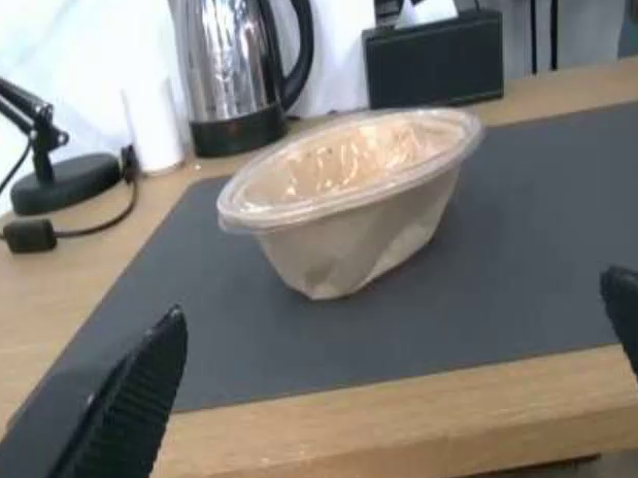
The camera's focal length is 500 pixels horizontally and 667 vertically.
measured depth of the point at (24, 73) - 908 mm
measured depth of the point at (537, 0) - 2406 mm
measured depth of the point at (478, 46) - 729 mm
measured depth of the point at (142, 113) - 737 mm
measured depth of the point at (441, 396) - 263 mm
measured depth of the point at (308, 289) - 368 mm
